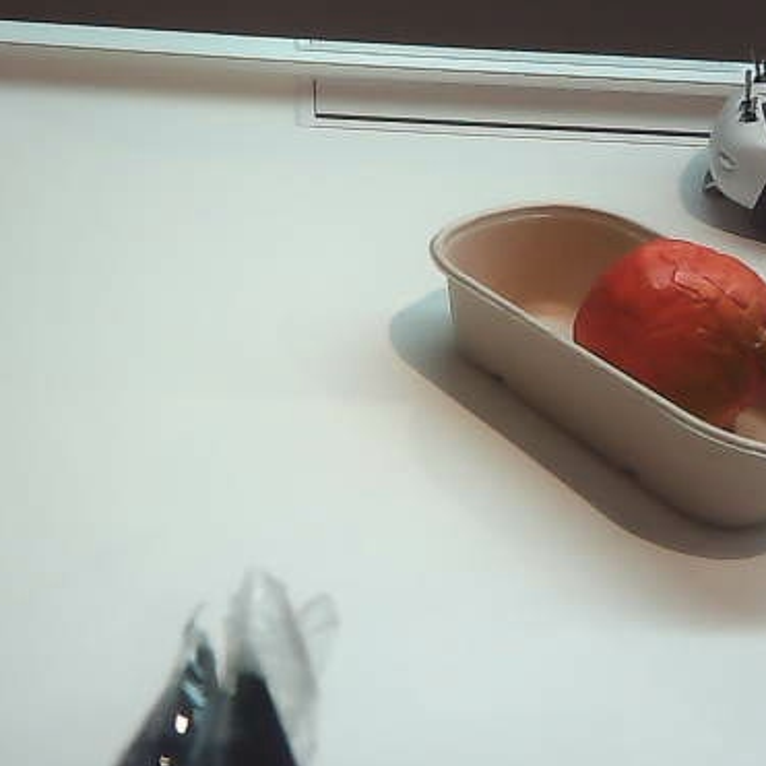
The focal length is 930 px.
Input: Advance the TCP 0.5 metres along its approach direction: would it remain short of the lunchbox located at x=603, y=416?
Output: No.
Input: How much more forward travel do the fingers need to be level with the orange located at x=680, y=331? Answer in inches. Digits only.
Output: 9.0
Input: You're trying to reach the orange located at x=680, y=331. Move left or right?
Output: right
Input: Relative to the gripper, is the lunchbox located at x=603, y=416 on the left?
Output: No.
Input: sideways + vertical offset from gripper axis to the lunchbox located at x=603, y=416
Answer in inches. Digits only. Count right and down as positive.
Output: (4.5, 4.7)
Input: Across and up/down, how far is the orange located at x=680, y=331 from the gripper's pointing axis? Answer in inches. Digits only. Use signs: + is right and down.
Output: (5.5, 3.6)
